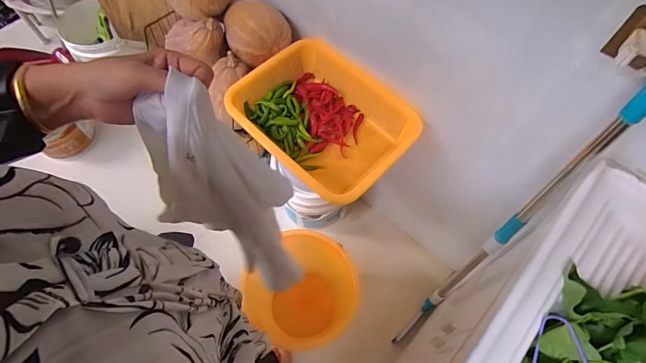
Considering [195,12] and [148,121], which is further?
[195,12]

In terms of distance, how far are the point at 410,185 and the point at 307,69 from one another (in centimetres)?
48.2

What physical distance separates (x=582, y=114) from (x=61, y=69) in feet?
2.521

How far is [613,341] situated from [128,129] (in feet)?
4.925

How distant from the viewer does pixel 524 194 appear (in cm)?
86.0

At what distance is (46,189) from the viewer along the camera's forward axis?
0.749ft

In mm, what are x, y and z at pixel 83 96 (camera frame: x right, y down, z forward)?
(-205, -72, 320)

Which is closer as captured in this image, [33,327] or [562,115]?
[33,327]

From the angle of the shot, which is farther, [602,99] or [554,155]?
[554,155]

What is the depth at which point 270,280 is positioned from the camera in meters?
0.698

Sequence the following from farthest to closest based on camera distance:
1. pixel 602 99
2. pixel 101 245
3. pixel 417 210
pixel 417 210, pixel 602 99, pixel 101 245

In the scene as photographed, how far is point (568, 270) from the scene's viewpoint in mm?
574

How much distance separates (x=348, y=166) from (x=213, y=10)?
55.8cm

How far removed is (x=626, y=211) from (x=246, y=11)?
0.895 meters

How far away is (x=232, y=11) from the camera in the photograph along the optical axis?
0.961 meters

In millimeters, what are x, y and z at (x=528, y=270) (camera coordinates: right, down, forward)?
(308, 133, 562)

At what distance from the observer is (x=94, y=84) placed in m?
0.307

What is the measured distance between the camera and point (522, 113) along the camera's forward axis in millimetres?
772

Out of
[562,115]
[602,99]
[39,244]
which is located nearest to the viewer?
[39,244]

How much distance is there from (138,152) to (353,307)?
101.7cm

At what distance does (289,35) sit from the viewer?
3.189 ft

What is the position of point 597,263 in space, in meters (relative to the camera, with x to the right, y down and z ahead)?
(0.440, 0.131, 0.600)

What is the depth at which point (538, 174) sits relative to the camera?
80.6 cm
